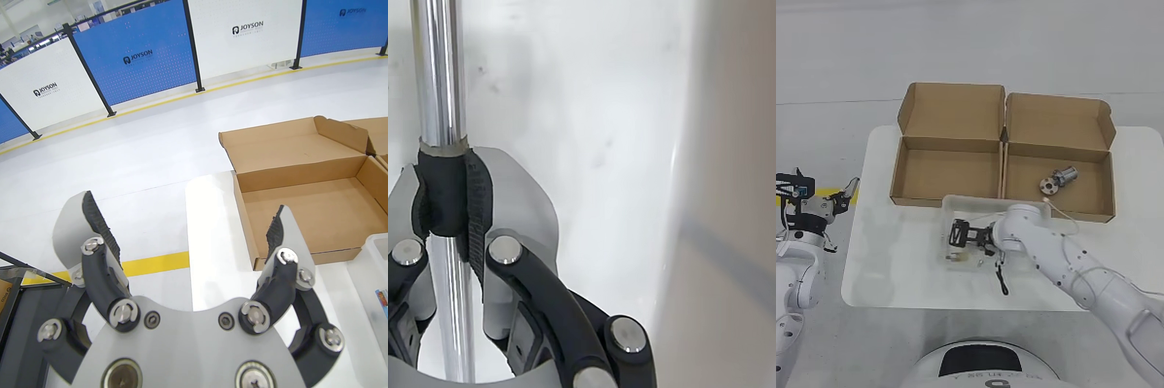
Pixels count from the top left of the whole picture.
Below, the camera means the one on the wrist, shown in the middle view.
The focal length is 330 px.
Which object lies further away from the lens, pixel (704,11) or pixel (567,224)? Tell me briefly.
pixel (567,224)
What distance is pixel (494,111) from the camera at? Tell me briefly.
Maybe 0.121 m.
ok so pixel (546,102) and pixel (408,309), which one is further away from the camera in this shot
Tell me briefly.
pixel (546,102)
